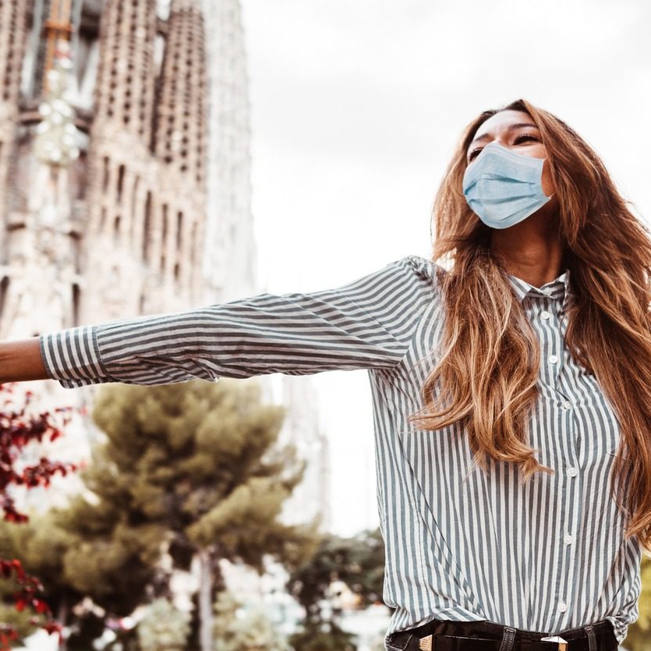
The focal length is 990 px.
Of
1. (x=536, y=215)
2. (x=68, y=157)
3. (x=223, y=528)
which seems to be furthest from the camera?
(x=68, y=157)

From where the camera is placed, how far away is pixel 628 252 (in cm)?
120

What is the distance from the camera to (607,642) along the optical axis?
3.29 feet

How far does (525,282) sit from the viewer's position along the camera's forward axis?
1132 mm

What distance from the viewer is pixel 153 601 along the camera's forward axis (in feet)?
38.5

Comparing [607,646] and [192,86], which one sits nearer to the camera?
[607,646]

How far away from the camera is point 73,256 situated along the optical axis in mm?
19156

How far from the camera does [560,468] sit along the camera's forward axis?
0.98m

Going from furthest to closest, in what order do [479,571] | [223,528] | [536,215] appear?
[223,528] > [536,215] > [479,571]

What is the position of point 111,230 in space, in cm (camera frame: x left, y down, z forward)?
(413, -185, 1927)

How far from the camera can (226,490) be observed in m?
11.9

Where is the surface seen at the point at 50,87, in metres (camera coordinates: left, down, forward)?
(5.34, -4.62, 19.32)

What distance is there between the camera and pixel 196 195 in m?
20.7

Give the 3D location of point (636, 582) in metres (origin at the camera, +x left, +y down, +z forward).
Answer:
(-0.33, 0.28, 1.05)

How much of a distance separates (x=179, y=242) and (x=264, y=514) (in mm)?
10129

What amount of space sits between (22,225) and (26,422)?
54.1 feet

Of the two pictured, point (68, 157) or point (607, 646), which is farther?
point (68, 157)

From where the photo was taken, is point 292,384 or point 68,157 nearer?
point 68,157

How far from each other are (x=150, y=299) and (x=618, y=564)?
1887cm

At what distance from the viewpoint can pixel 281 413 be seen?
1189 cm

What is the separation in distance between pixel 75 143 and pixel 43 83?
1751mm

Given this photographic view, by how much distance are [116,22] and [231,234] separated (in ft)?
23.3

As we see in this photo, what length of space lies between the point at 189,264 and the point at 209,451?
9317 mm
